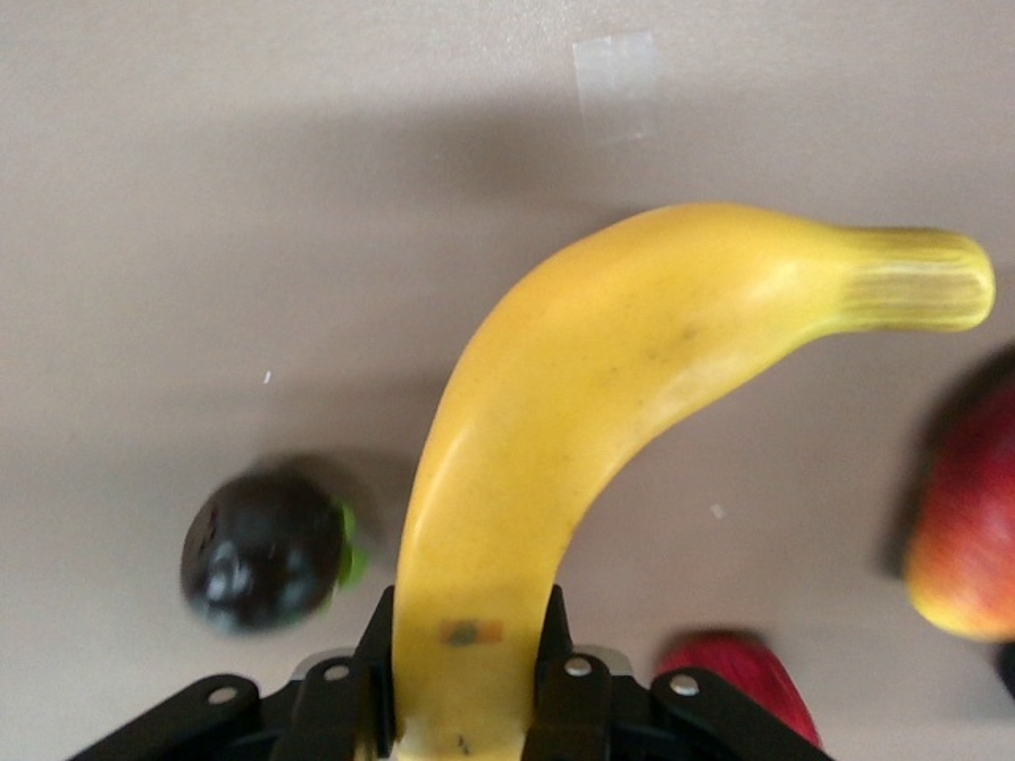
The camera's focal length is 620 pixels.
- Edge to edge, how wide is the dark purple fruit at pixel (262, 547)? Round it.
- 6cm
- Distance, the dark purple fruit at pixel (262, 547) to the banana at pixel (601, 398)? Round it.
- 16cm
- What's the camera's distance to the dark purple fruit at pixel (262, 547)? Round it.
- 21cm
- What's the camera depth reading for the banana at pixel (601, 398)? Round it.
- 11cm
